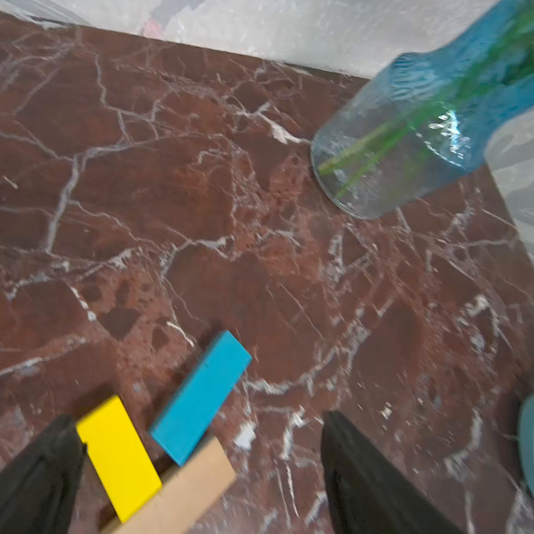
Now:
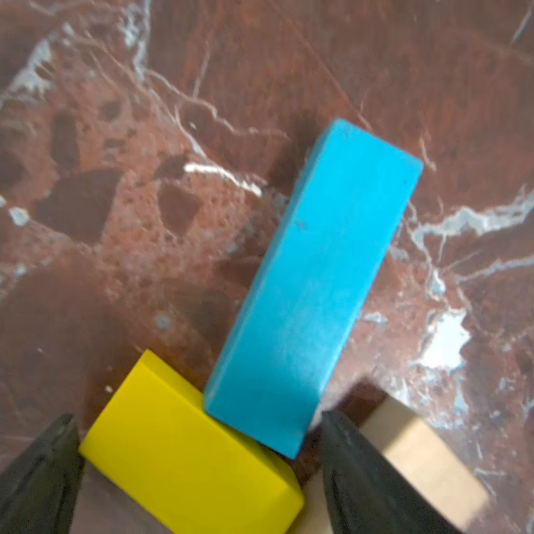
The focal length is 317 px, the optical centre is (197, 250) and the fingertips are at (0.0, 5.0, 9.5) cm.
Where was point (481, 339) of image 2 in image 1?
[258, 438]
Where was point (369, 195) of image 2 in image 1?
[231, 362]
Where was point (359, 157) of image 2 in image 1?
[231, 346]
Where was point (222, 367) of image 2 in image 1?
[161, 413]
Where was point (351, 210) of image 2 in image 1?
[224, 365]
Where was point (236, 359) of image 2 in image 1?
[167, 412]
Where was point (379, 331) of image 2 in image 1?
[222, 422]
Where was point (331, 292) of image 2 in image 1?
[209, 398]
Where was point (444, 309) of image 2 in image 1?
[248, 420]
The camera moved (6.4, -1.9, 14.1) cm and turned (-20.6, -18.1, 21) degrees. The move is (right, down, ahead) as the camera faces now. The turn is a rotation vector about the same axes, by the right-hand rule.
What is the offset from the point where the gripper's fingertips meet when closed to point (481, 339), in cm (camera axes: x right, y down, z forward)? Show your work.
Match in image 1: (258, 438)
Lens distortion: small, but non-square pixels can throw off triangulation
Estimated depth ≈ 10.6 cm
Right of the camera ≈ 9.5 cm
Down from the camera ≈ 2.8 cm
Offset = (right, down, depth) - fingertips = (9.5, 2.8, 10.6) - (0.0, 5.0, 9.5) = (9.5, -2.2, 1.1) cm
Is that point where the fingertips would close? no
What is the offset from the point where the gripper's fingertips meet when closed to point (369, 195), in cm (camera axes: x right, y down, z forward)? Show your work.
Match in image 1: (231, 362)
Lens distortion: small, but non-square pixels can throw off triangulation
Estimated depth ≈ 9.3 cm
Right of the camera = (x - centre x) × depth / focal length = (369 - 197) × 9.3 / 317 = 5.0 cm
Down from the camera = (y - centre y) × depth / focal length = (195 - 250) × 9.3 / 317 = -1.6 cm
Offset = (right, down, depth) - fingertips = (5.0, -1.6, 9.3) - (0.0, 5.0, 9.5) = (5.0, -6.6, -0.2) cm
Is that point where the fingertips would close? no
